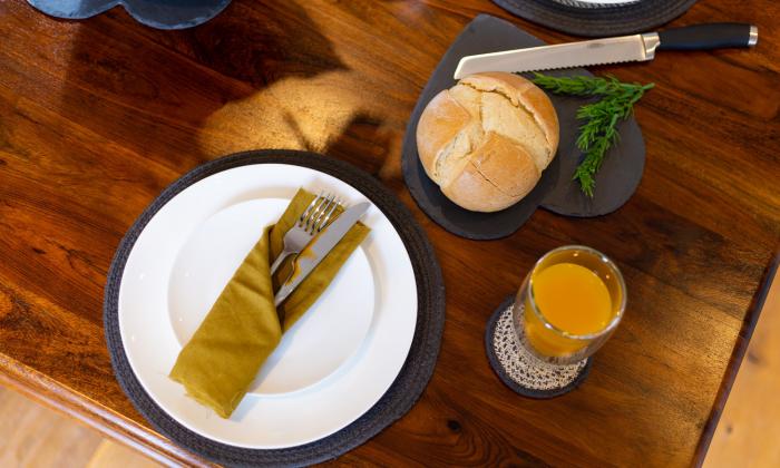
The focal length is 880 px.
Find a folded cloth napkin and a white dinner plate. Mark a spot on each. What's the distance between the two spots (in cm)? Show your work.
Folded cloth napkin: at (253, 317), depth ≈ 79.7 cm
White dinner plate: at (308, 351), depth ≈ 80.9 cm
Difference in the image plane ≈ 5.8 cm
Depth difference = 80.9 - 79.7 = 1.2 cm
Distance = sqrt(difference in the image plane^2 + depth difference^2) = sqrt(5.8^2 + 1.2^2) = 5.9 cm
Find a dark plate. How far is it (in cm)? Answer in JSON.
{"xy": [552, 177], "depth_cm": 87.7}
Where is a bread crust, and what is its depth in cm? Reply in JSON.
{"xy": [488, 139], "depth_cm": 80.5}
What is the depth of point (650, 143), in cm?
89.9
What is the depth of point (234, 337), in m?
0.790
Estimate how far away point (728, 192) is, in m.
0.889
